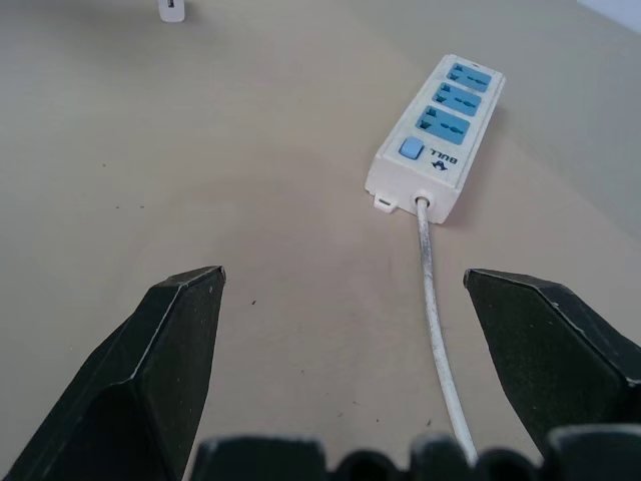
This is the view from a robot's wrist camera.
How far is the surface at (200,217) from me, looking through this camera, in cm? around 23.6 cm
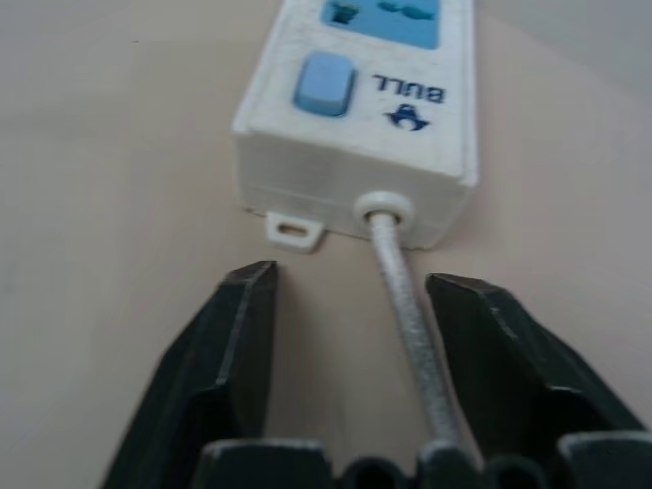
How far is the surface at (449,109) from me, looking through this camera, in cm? around 10.4 cm
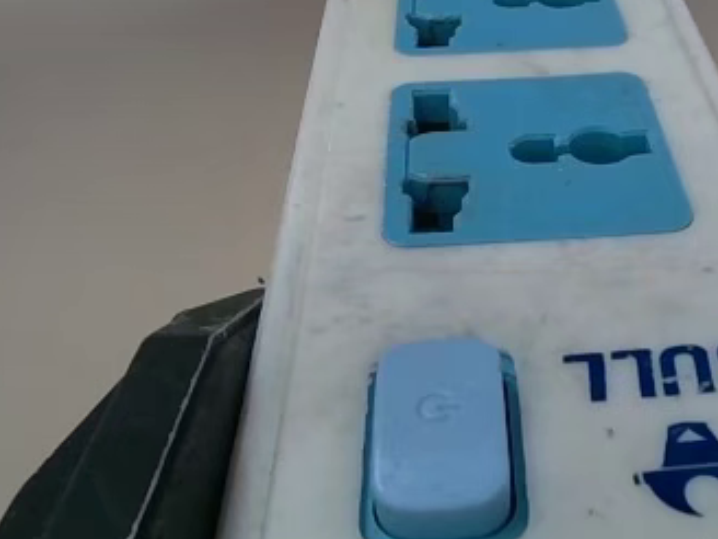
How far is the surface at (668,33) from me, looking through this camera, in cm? around 11.0 cm
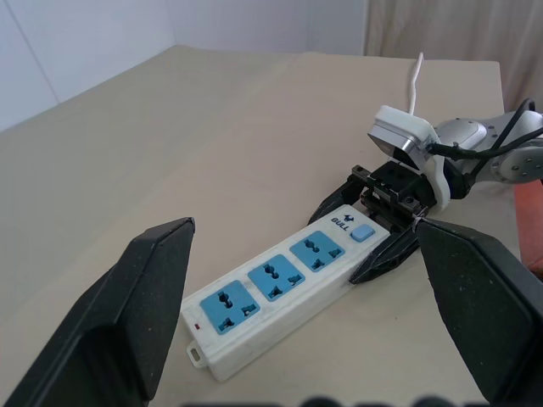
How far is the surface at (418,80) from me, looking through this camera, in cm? around 59.6 cm
